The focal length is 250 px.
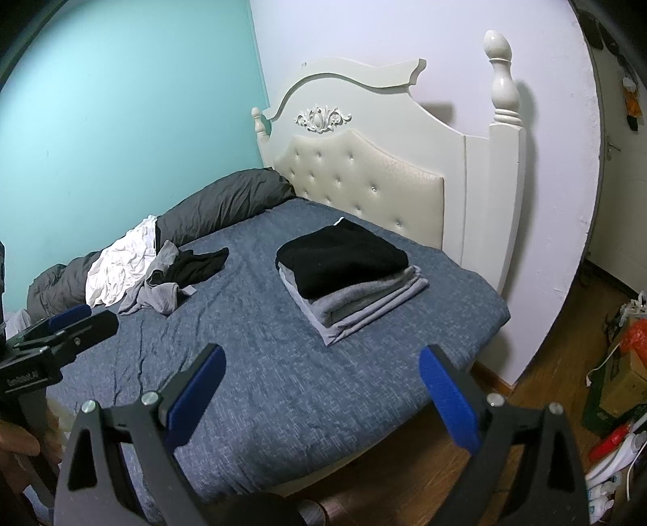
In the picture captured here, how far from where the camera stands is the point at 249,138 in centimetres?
136.2

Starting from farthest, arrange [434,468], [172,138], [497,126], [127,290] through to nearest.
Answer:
[172,138] → [127,290] → [434,468] → [497,126]

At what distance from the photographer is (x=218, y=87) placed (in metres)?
1.086

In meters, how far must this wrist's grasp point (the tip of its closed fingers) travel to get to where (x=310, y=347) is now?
0.373

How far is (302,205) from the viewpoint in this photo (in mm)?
1140

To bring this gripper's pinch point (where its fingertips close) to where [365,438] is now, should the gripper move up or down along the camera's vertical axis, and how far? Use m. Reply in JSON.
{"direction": "down", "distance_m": 0.220}

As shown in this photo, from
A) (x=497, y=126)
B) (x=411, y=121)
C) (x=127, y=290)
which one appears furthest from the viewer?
(x=127, y=290)

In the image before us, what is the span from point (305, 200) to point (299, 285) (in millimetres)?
810

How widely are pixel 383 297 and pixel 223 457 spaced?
17.03 inches

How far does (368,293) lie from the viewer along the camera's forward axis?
0.478 metres

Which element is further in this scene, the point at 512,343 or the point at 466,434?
the point at 512,343

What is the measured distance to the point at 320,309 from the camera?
1.511 ft

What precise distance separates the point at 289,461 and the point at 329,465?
0.245 feet

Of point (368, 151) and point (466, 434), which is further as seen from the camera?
point (368, 151)

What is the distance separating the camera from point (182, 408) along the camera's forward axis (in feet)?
0.225

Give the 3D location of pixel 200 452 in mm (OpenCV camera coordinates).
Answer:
(-213, 308, 315)

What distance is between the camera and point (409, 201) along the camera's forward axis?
647 millimetres

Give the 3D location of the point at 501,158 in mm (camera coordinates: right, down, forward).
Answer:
(354, -236, 354)

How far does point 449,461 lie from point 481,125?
1027 mm

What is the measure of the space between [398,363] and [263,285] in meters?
0.461

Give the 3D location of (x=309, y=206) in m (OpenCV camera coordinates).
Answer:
(-0.058, -0.326, 1.109)

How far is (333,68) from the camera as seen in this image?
58.5 centimetres

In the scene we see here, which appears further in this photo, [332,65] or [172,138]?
[172,138]

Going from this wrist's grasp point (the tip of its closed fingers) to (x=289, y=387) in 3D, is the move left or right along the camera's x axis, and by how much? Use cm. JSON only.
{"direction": "left", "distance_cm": 6.0}

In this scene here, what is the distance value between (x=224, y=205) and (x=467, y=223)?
1.046m

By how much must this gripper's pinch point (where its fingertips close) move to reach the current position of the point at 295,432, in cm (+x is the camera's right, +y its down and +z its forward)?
(-4.4, 20.9, 20.8)

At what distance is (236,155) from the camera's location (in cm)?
137.3
